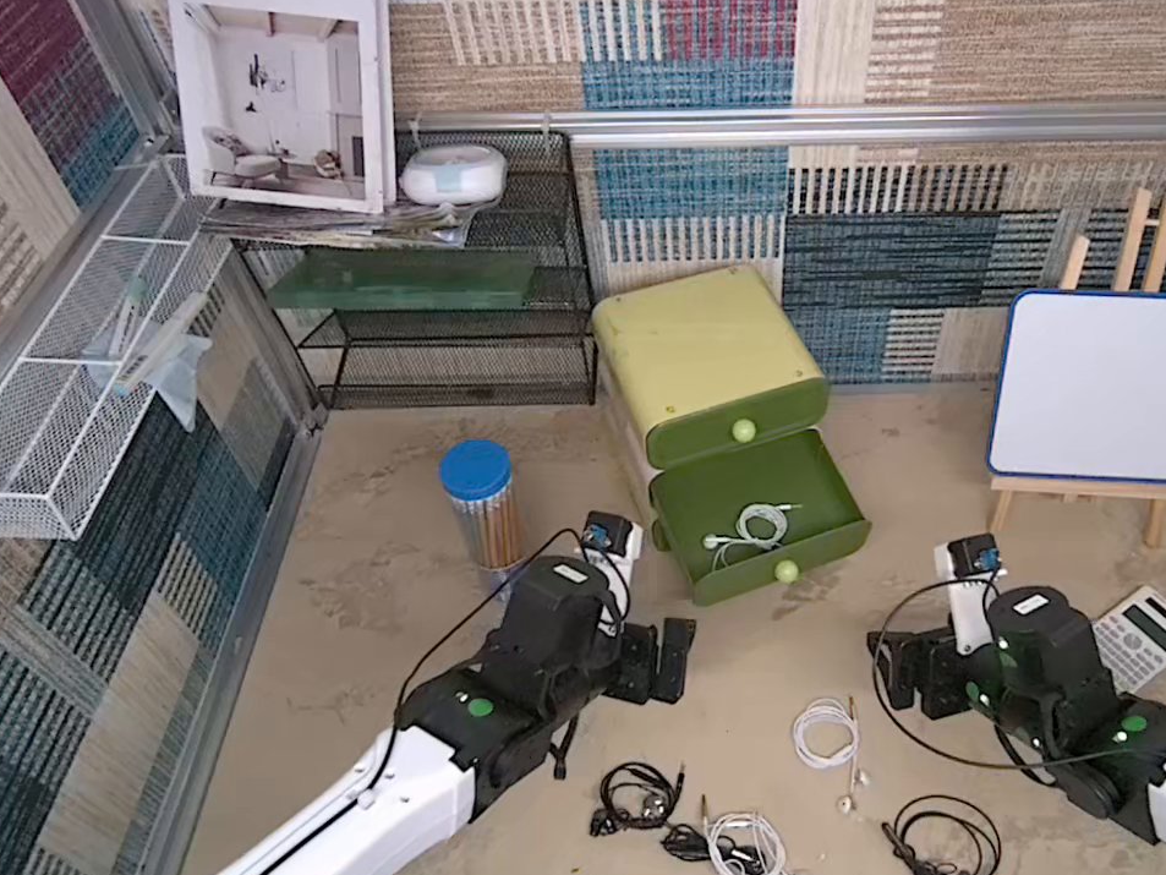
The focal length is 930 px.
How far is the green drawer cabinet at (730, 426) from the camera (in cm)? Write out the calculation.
Actual size ≈ 35.7 cm
Endpoints: (681, 271), (778, 581)
Size in pixels = √((778 - 681)² + (581 - 271)²) = 325 px
Depth = focal length · actual size / size in pixels = 930 · 35.7 / 325 = 102.2 cm
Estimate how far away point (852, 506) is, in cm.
97.8
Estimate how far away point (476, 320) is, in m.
1.19
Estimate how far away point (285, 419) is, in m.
1.24
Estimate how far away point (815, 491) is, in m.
1.03
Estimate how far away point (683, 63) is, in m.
0.93
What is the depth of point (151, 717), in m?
0.93
